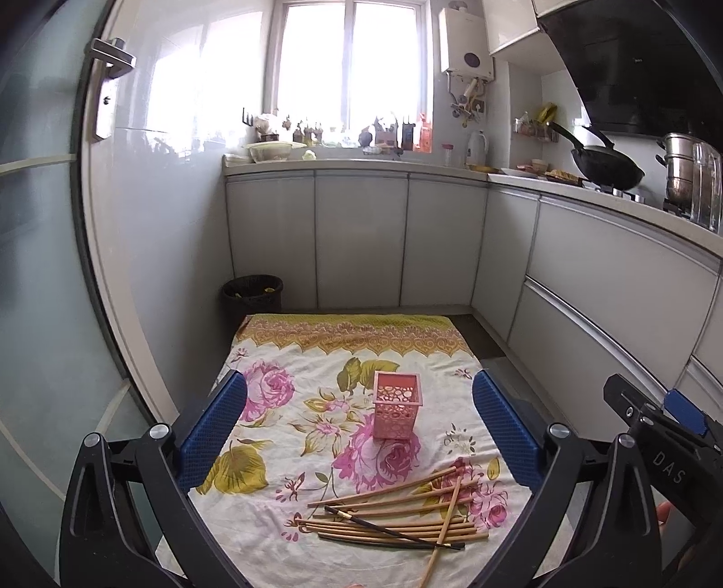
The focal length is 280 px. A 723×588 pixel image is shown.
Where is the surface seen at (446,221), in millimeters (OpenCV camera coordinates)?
(398, -345, 1234)

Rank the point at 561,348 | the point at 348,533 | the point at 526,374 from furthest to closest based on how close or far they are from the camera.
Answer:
the point at 526,374, the point at 561,348, the point at 348,533

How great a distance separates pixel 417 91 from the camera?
1.49m

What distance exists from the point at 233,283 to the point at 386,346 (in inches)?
30.23

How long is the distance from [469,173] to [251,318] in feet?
3.58

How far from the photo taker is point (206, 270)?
92.0 centimetres

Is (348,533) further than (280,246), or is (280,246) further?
(280,246)

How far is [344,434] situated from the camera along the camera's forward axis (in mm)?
456

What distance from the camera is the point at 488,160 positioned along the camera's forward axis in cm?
152.8

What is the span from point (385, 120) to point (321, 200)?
0.85 m

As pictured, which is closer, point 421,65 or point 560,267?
point 560,267

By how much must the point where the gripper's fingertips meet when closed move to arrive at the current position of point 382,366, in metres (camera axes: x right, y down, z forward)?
(0.047, 0.129, 0.498)

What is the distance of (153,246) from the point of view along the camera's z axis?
1.867 feet

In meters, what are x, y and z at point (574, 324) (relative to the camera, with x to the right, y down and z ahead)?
(0.674, 0.090, 0.691)

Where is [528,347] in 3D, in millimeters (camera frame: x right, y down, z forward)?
(653, 202, 943)

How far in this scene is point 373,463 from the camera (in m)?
0.40

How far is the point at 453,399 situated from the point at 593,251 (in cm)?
60.3

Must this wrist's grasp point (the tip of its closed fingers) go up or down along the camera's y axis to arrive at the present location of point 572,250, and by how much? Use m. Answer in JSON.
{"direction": "up", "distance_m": 0.179}

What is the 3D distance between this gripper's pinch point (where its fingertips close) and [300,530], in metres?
0.34

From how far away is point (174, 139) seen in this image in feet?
1.92

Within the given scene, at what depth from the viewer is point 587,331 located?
63.4cm

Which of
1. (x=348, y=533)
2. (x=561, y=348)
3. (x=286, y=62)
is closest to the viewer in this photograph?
(x=348, y=533)

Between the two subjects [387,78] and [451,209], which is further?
[387,78]

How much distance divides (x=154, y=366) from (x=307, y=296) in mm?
925

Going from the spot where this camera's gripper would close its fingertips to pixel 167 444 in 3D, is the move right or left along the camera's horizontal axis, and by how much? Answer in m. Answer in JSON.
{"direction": "left", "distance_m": 0.058}

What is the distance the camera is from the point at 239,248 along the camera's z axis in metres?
1.19

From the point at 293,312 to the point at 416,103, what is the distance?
1556 mm
